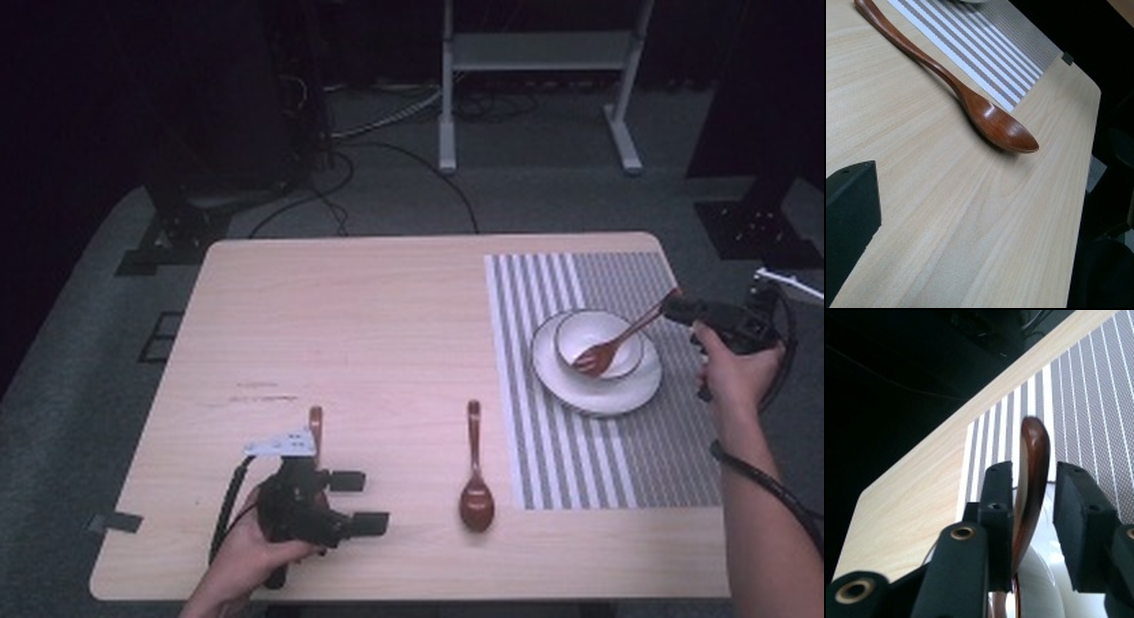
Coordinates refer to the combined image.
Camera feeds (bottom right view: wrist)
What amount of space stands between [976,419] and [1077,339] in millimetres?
168

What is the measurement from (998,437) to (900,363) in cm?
123.5

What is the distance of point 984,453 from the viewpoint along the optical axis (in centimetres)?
35.3

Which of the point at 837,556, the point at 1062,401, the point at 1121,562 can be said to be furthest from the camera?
the point at 837,556

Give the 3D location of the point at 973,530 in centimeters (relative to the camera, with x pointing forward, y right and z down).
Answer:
(7.2, -0.1, 1.6)

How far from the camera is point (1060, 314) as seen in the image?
59.86 inches

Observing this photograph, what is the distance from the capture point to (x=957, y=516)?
34.8cm

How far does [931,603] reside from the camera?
0.169 ft

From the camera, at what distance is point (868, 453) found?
1.447 metres

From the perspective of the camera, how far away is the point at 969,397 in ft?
5.312

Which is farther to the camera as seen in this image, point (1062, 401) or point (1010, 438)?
point (1010, 438)

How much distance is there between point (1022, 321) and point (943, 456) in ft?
5.464

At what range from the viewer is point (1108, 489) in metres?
0.198

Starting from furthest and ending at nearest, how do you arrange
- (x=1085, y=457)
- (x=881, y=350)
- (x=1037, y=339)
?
(x=1037, y=339)
(x=881, y=350)
(x=1085, y=457)

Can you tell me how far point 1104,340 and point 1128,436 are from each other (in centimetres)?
10.8

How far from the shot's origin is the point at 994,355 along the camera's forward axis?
5.043 feet

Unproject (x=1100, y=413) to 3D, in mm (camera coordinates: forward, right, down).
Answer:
(229, 96, -41)

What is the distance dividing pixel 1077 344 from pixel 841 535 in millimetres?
1270

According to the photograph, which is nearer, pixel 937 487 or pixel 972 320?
pixel 937 487

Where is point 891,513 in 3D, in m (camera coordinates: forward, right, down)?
(0.535, -0.153, 0.088)

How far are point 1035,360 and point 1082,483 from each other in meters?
0.288

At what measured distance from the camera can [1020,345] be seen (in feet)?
5.385
